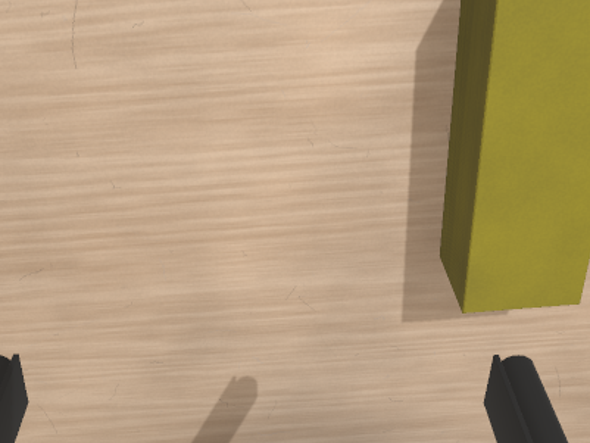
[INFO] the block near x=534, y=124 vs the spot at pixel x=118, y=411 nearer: block near x=534, y=124
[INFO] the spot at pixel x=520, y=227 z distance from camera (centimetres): 22.5
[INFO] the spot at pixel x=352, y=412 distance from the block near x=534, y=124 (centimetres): 14.1
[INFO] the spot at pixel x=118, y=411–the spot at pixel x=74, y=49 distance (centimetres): 13.9
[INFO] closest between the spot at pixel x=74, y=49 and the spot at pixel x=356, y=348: spot at pixel x=74, y=49
